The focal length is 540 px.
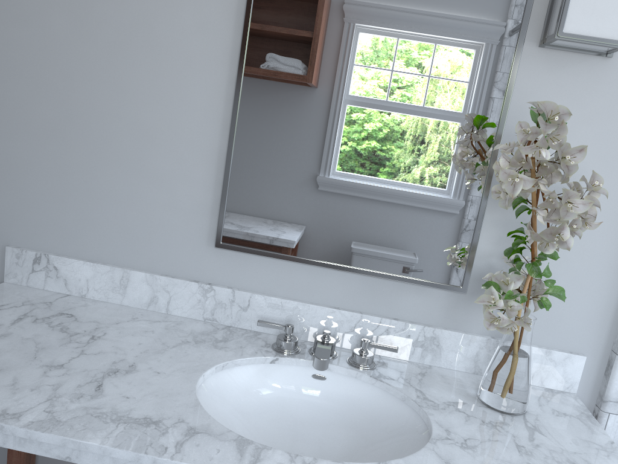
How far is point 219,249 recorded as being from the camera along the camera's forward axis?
59.3 inches

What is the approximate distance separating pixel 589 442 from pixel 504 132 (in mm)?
758

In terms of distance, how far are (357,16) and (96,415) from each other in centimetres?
107

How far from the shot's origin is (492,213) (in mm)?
1409

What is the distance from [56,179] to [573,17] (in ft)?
4.58

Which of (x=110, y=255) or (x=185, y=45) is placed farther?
(x=110, y=255)

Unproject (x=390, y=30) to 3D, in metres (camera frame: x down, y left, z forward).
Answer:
(-0.50, -0.20, 1.33)

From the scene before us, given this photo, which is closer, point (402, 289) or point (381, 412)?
point (381, 412)

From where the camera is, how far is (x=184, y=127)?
1455 millimetres

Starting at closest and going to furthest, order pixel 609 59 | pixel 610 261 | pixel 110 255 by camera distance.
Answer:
1. pixel 609 59
2. pixel 610 261
3. pixel 110 255

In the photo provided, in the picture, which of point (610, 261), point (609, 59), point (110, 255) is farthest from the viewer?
point (110, 255)

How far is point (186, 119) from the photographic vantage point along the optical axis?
1.45 m

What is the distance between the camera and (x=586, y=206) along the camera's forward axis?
40.4 inches

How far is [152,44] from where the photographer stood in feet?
4.67

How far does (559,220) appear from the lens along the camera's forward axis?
1087mm

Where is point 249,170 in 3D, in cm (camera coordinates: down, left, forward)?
(-17, 16, 143)

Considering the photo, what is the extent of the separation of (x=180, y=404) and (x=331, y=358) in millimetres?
458

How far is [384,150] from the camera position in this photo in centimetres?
138

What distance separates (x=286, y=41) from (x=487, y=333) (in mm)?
945

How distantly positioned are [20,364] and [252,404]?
532 millimetres

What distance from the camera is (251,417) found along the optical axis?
1305 mm

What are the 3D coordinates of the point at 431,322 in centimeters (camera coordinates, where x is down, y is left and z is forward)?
(25, -34, 148)

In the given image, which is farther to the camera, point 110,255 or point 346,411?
point 110,255
